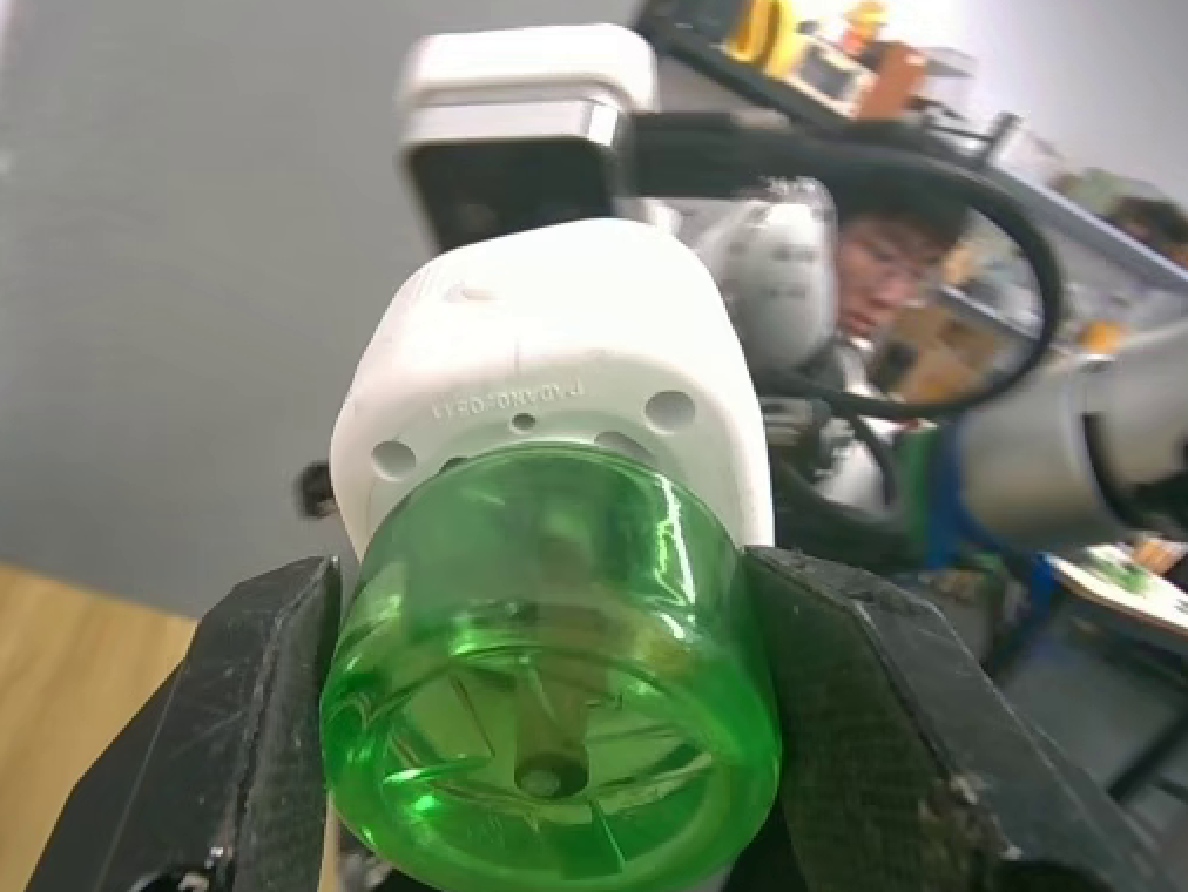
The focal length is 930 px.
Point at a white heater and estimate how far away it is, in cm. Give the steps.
Position in the image: (538, 400)
Edge pixels: (359, 569), (737, 561)
Apparent size = sqrt((737 - 359)**2 + (569 - 561)**2) = 378 px
Actual size ~ 3.9 cm
Distance = focal length * actual size / apparent size = 930 * 3.9 / 378 = 9.6 cm
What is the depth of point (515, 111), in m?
0.17
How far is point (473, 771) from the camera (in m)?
0.09
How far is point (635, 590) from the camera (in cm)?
8.3
